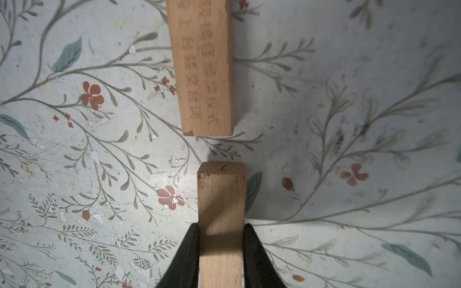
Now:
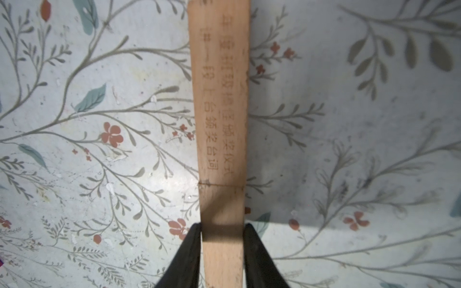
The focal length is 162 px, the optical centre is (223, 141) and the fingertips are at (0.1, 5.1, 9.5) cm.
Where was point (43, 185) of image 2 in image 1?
[27, 159]
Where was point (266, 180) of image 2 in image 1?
[256, 134]
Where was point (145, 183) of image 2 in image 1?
[130, 149]
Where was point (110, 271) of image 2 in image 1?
[102, 250]
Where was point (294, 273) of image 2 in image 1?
[289, 239]
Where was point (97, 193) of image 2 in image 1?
[81, 164]
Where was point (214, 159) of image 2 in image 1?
[196, 105]
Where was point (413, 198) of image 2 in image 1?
[415, 143]
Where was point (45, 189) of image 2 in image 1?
[29, 164]
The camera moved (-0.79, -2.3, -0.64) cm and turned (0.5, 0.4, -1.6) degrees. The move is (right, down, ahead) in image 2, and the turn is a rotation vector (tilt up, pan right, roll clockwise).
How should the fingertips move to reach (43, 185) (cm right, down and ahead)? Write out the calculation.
In image 1: (27, 159)
Lens distortion: small
With the camera's turn undone = (27, 159) rotated by (-0.5, -0.4, 1.6) degrees = (24, 155)
Parallax in y = 155 - 185 = -30 px
Pixels from centre = 155 - 141 = 14 px
Depth = (focal length * move down - pixels from centre * move ahead) / parallax = (162 * (-2.3) - 14 * (-0.64)) / (-30) = (-372.6 - (-8.96)) / (-30) = -363.64 / (-30) = 12.1 cm
Right of the camera: about -13.5 cm
Down from the camera: about 3.1 cm
Offset = (right, down, depth) - fingertips = (-13.5, 3.1, 12.1) - (0.1, 5.1, 9.5) = (-13.6, -2.0, 2.6) cm
Is that point where the fingertips would close? no
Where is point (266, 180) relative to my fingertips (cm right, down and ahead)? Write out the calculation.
In image 1: (256, 134)
Lens distortion: small, but non-square pixels can throw off triangulation
Estimated depth: about 9.3 cm
Right of the camera = (x - centre x) * depth / focal length = (266 - 223) * 9.3 / 162 = 2.5 cm
Down from the camera = (y - centre y) * depth / focal length = (180 - 141) * 9.3 / 162 = 2.2 cm
Offset = (right, down, depth) - fingertips = (2.5, 2.2, 9.3) - (0.1, 5.1, 9.5) = (2.4, -2.9, -0.2) cm
Is that point where the fingertips would close? no
